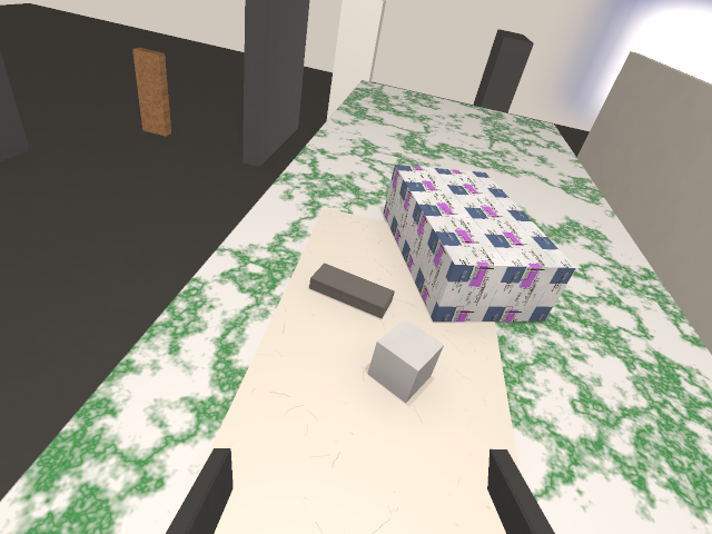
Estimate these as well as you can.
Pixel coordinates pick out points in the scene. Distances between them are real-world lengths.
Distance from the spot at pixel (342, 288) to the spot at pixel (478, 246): 142 mm
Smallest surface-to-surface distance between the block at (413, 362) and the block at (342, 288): 40 mm
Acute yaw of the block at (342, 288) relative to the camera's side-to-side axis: 23°
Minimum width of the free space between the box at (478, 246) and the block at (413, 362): 62 mm
